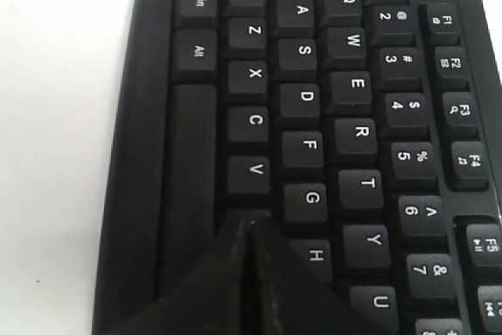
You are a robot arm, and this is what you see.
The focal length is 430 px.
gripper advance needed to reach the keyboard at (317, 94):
53 mm
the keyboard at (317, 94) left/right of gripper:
right
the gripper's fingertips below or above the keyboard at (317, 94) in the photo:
below
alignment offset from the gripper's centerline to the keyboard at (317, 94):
26 mm right, 38 mm up
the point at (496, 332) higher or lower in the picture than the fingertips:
lower
